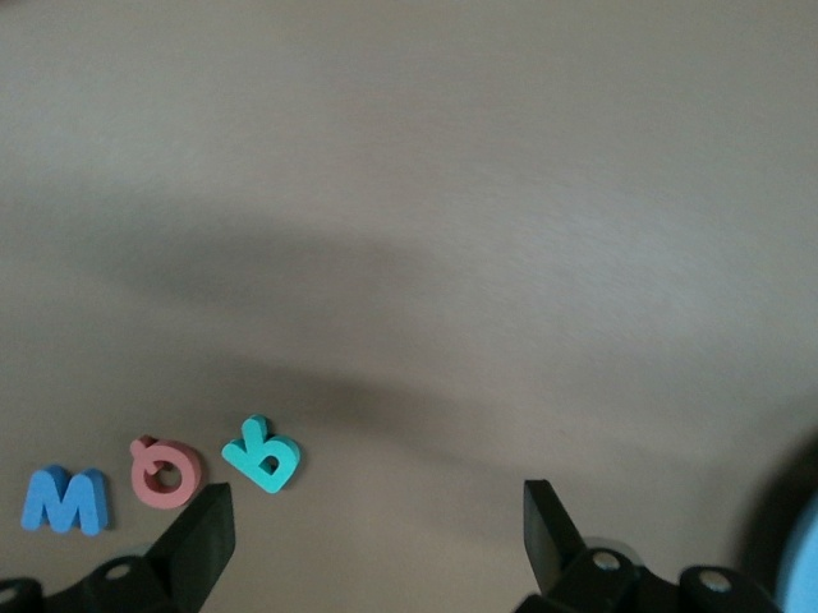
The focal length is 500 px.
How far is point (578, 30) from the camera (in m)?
0.230
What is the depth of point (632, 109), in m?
0.233
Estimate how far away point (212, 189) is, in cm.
23.7
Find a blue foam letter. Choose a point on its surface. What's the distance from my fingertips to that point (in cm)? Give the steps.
Where the fingertips would meet: pixel (379, 488), depth ≈ 16.4 cm
Blue foam letter: pixel (58, 501), depth ≈ 24.3 cm
Ahead = object depth − fingertip depth = 24.3 − 16.4 = 7.9 cm
Right of the fingertips ≈ -16.5 cm
Down from the fingertips ≈ 3.6 cm
Total distance = √(ahead² + right² + down²) = √(7.9² + (-16.5)² + 3.6²) = 18.6 cm
